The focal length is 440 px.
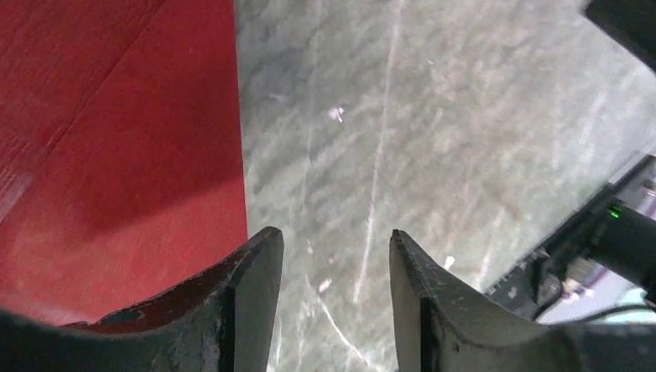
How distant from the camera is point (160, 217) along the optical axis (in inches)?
6.33

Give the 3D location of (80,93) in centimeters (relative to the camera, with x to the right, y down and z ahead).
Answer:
(-7.1, -2.6, 13.0)

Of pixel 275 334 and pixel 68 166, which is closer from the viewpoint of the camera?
pixel 68 166

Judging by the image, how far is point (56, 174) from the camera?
0.444ft

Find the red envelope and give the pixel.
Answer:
(75,110)

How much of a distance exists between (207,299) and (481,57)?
19.4cm

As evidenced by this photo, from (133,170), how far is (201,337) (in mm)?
93

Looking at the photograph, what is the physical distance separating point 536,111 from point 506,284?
16.5cm

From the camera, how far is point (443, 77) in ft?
0.705

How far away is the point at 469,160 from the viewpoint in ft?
0.850

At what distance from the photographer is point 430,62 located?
0.206m

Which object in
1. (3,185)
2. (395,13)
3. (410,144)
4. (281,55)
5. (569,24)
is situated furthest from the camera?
(569,24)

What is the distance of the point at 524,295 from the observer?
0.408m

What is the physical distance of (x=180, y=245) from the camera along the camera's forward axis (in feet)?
0.563

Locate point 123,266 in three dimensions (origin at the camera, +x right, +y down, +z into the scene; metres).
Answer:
(-0.073, 0.029, 0.161)

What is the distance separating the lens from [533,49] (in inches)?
9.74

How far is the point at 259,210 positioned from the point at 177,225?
0.113ft

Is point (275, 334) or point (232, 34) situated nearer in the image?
point (232, 34)
